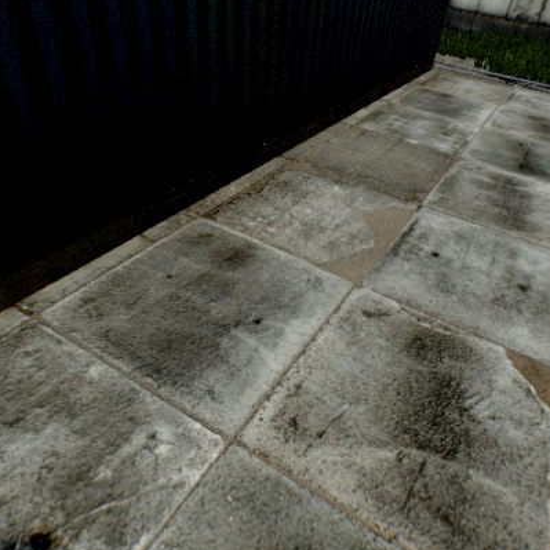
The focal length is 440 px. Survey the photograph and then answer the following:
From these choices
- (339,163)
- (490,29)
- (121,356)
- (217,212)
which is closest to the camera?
(121,356)

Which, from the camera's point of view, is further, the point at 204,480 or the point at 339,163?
the point at 339,163

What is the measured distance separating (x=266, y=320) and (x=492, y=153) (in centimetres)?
567

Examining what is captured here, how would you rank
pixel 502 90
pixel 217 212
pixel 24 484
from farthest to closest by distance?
pixel 502 90 → pixel 217 212 → pixel 24 484

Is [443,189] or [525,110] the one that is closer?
[443,189]

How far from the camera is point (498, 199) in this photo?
5899 millimetres

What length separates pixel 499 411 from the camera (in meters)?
3.20

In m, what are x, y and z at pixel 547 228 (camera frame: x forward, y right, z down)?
(5.36, 3.49, -0.60)

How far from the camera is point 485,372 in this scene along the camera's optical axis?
3478mm

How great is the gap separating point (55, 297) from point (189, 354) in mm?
1334

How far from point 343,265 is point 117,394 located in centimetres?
241

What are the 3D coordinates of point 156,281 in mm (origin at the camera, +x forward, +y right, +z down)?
(4118, -1064, 53)

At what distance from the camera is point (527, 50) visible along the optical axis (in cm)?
1382

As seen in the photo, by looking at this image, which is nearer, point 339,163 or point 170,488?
point 170,488

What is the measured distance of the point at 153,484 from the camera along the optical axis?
2.71 m

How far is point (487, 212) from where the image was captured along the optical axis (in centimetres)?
556

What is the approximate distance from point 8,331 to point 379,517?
2.99 meters

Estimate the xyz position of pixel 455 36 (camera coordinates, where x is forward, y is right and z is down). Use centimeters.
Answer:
(1564, 675, -890)

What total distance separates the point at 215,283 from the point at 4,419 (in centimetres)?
185

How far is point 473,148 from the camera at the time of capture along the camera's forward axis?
7.35m

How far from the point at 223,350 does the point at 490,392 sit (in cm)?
209

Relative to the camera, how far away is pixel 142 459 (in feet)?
9.25

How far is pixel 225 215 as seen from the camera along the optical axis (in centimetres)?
508
